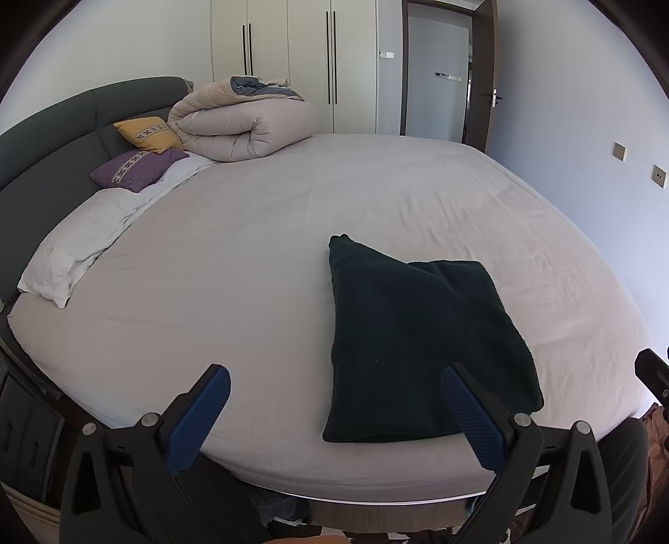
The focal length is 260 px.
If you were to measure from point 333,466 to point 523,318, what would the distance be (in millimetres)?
333

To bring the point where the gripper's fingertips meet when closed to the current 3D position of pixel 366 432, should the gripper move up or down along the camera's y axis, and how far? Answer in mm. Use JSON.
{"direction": "down", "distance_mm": 86}

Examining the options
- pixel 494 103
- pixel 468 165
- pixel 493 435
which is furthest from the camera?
pixel 494 103

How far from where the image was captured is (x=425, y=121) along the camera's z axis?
2.920 metres

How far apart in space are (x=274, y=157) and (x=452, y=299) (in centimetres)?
99.7

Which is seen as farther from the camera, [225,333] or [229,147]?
[229,147]

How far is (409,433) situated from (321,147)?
3.986ft

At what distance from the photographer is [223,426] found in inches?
8.77

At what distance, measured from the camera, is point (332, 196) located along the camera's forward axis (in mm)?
630

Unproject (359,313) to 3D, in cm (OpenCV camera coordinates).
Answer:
(2.5, 2.5, 27.9)

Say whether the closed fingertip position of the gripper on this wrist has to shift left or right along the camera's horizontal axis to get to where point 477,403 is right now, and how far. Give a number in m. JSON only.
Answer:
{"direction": "right", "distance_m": 0.050}

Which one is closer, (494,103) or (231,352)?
(231,352)

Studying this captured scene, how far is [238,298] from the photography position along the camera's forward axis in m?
0.361

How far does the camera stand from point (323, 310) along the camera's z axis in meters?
0.343

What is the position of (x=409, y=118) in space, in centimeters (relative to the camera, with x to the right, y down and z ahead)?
(100.6, -238.7, 288.7)

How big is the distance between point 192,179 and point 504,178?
1.265 metres

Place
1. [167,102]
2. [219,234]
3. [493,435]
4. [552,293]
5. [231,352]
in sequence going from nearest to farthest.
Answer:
[493,435] → [231,352] → [552,293] → [219,234] → [167,102]

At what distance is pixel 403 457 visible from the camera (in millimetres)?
200

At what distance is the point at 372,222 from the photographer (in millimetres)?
522

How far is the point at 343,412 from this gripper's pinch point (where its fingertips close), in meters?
0.104

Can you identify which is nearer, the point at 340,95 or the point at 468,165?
the point at 468,165

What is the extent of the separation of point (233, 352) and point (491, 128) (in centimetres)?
256.2

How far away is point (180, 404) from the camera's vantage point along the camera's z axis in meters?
0.072

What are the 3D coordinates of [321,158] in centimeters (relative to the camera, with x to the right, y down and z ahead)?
(-6.1, -52.1, 92.4)

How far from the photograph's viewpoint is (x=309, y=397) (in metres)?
0.253

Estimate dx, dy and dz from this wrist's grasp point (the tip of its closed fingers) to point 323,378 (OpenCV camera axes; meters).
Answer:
(-0.014, 0.061, 0.139)

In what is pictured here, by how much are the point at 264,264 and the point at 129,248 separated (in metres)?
0.425
